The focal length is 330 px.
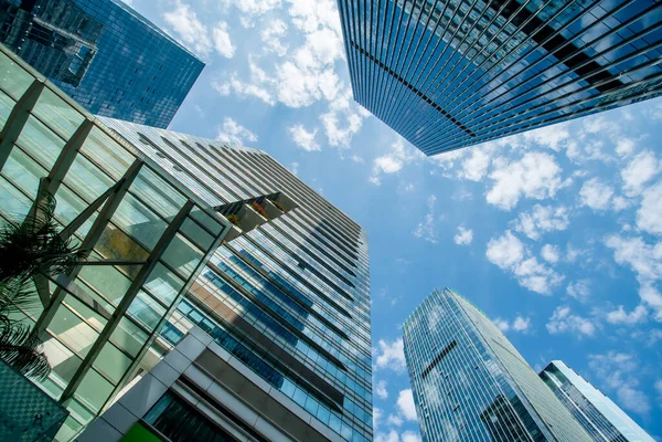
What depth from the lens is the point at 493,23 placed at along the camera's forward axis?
1367 inches

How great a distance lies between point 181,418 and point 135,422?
1777 millimetres

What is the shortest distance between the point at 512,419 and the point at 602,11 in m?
66.4

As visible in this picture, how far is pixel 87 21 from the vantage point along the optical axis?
197 ft

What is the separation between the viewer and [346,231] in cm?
5947

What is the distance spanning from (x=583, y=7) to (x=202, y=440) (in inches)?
1415

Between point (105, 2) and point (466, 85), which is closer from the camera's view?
point (466, 85)

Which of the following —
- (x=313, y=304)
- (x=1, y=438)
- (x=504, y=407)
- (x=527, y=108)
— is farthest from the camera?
(x=504, y=407)

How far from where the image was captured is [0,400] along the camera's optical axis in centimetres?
464

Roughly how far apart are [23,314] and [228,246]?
57.5 ft

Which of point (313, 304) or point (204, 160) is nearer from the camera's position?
point (313, 304)

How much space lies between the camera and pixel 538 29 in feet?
101

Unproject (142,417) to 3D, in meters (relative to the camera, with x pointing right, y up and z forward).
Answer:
(-5.58, -5.81, 9.91)

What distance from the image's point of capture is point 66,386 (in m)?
8.41

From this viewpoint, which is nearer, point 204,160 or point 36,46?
point 204,160

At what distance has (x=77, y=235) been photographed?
761 cm

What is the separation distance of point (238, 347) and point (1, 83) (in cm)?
1450

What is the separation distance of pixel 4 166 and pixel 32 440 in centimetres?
553

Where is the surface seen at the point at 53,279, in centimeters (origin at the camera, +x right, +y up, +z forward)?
(-545, -114, 655)

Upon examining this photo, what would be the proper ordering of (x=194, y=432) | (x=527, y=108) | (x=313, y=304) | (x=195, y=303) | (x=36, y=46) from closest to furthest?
(x=194, y=432) < (x=195, y=303) < (x=313, y=304) < (x=527, y=108) < (x=36, y=46)

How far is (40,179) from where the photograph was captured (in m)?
7.26

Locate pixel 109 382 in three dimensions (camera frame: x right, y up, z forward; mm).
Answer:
(-5961, -4356, 9000)

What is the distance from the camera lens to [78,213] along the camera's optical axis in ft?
25.0
